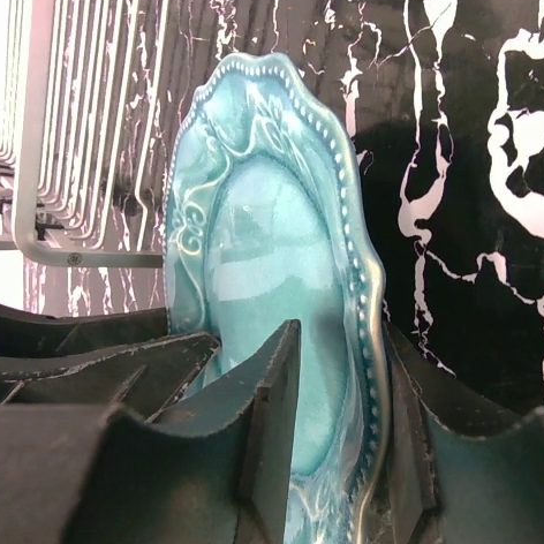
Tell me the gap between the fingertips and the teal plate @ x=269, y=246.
6.2 cm
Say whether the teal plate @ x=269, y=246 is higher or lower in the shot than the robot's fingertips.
higher
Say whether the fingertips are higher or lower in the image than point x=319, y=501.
higher
